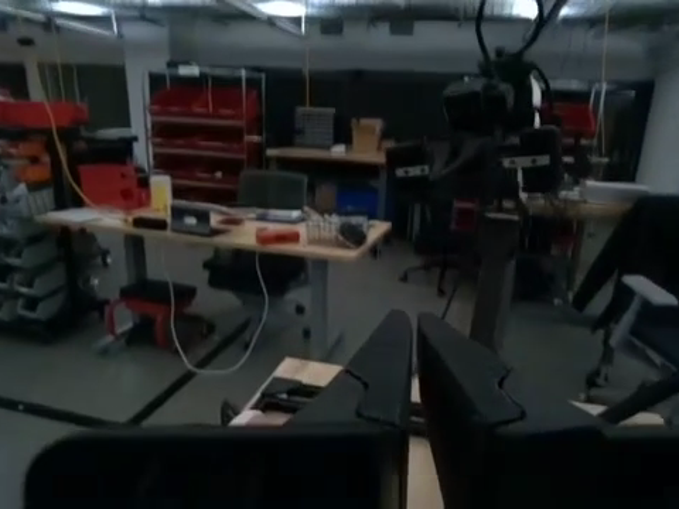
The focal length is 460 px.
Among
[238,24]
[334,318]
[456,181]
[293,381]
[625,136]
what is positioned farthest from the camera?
[238,24]

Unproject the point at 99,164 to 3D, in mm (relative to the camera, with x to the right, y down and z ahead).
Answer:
(-1579, -593, 3138)

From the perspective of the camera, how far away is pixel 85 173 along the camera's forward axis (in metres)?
3.096

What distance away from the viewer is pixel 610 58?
4636 mm

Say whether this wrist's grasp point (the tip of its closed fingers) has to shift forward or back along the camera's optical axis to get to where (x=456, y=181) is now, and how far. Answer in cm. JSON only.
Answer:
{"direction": "forward", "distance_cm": 32.7}

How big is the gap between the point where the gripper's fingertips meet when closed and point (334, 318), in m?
3.260

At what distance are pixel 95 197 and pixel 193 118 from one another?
3.140 m

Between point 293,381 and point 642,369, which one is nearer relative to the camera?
point 293,381

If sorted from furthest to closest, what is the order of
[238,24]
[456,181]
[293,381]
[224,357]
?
[238,24] > [224,357] > [293,381] > [456,181]

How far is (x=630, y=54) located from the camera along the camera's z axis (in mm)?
4564

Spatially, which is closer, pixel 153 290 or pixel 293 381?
pixel 293 381

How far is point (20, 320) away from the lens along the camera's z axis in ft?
9.584

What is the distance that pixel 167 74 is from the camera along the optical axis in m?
5.804

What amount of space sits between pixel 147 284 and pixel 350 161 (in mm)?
3416

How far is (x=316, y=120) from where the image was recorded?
593.0 cm

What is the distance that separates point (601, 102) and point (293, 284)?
13.206 feet

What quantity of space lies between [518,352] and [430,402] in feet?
9.547

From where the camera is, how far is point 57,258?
3.172m

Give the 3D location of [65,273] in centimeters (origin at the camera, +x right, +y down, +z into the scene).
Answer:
(-183.2, 13.0, 319.4)

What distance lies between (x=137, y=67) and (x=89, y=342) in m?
4.148

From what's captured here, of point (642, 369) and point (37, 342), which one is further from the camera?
point (37, 342)

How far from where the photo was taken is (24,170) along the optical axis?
2884 mm

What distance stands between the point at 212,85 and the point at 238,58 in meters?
0.494

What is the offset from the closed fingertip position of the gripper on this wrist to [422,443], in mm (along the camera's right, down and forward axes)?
(123, 300, 654)

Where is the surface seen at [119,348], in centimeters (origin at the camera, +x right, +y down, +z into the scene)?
(-132.2, 57.0, 284.8)

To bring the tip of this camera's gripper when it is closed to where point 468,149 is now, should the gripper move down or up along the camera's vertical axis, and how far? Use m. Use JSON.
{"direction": "up", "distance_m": 0.127}

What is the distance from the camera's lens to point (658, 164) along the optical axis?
4.439 m
